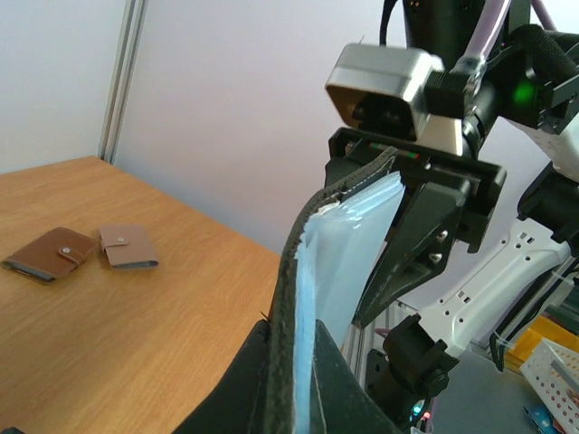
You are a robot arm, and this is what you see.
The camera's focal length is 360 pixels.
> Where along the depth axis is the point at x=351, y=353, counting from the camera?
0.604 meters
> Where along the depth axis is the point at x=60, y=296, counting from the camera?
0.475 meters
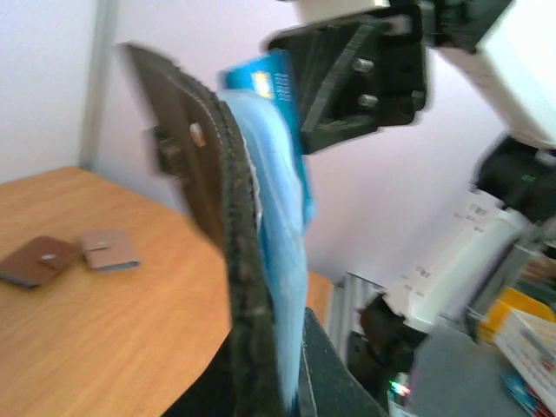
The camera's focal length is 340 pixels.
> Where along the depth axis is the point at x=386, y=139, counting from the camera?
0.699 meters
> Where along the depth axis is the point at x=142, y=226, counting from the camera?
0.715 meters
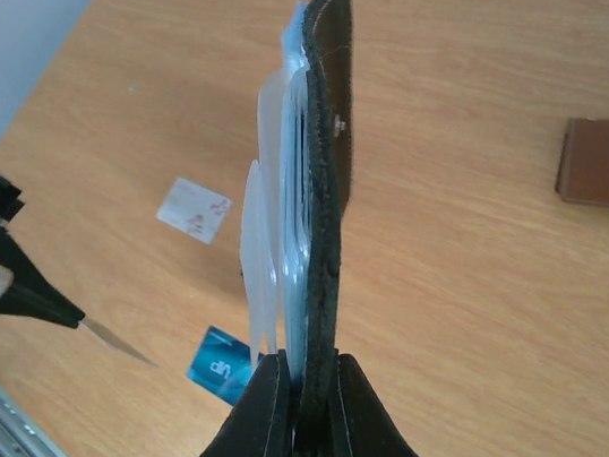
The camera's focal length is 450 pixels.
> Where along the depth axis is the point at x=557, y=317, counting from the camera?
0.337 meters
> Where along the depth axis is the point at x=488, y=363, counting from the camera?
0.344 meters
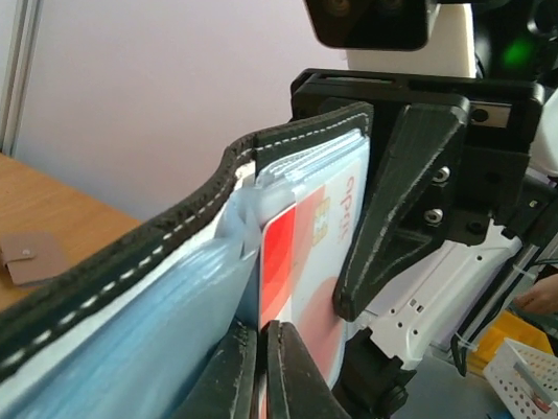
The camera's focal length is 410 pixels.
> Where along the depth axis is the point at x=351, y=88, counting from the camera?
0.170 meters
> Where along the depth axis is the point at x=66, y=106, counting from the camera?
0.780 meters
